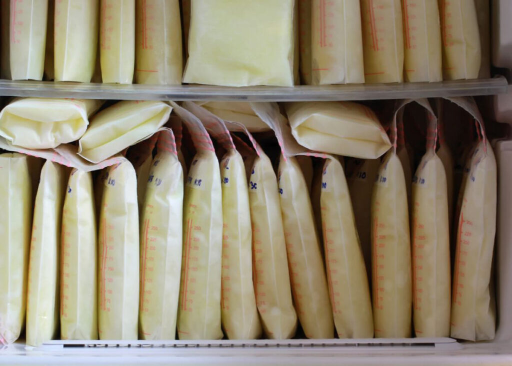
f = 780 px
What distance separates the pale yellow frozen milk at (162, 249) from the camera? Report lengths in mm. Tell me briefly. Maybe 549 mm.
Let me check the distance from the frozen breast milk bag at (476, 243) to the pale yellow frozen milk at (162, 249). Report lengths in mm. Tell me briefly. roughly 221 mm
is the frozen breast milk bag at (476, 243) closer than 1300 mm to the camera Yes.
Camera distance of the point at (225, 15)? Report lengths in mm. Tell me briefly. I'd say 528 mm.
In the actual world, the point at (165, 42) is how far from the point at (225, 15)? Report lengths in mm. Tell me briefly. I'd say 49 mm.
